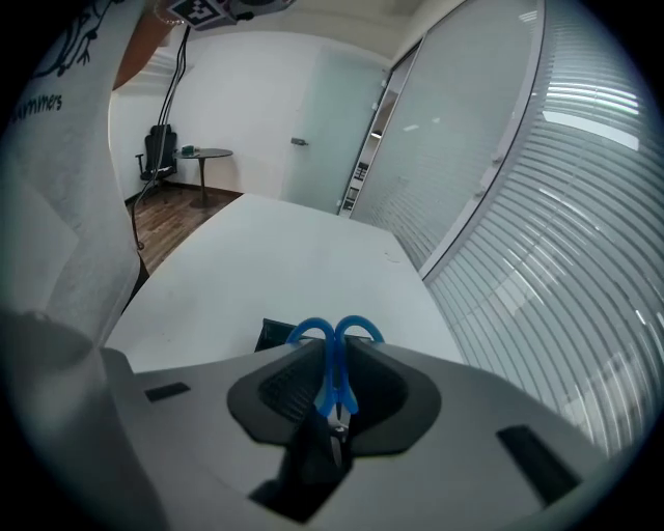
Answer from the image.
Locate the blue-handled scissors with one point. Answer "None" if you can't see it. -> (335, 379)
Would you say point (254, 300) or point (251, 259) is farther from the camera? Tell me briefly. -> It would be point (251, 259).
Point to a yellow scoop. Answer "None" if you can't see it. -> None
